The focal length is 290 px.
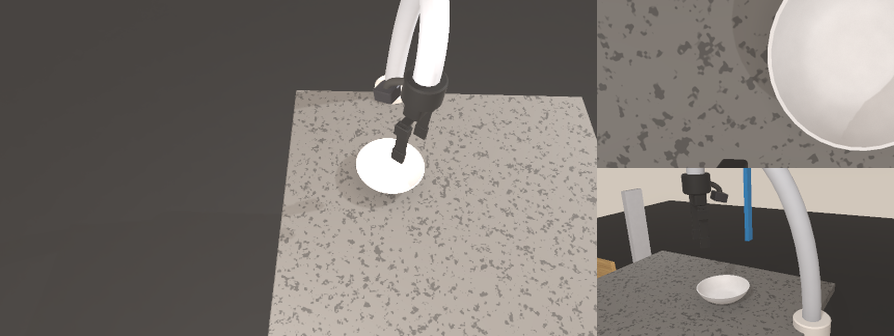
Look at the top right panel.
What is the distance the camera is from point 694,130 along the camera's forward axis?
30.3 centimetres

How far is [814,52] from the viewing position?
259 millimetres

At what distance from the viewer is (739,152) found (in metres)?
0.295

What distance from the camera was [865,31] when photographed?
0.807ft

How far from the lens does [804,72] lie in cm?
25.8

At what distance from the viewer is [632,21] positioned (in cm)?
30.2

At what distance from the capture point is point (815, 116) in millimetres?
249

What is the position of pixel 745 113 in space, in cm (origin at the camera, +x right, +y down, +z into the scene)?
(0.2, 2.9, 28.8)

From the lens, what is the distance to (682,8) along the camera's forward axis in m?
0.289

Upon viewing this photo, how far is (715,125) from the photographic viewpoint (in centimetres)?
29.7
